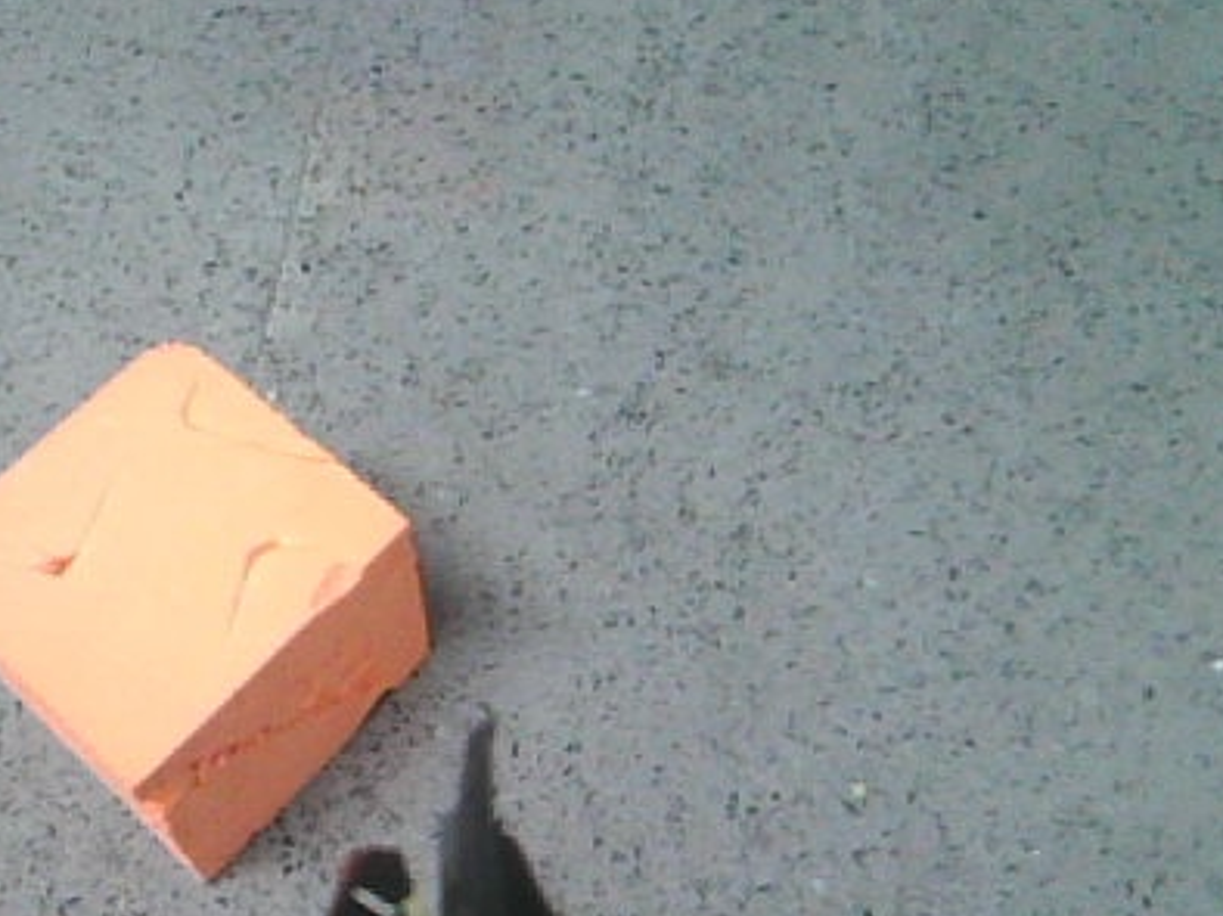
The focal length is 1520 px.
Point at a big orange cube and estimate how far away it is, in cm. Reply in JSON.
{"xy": [181, 579], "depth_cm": 25.0}
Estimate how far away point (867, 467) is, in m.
0.32
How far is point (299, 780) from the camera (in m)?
0.29
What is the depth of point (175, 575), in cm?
25.1
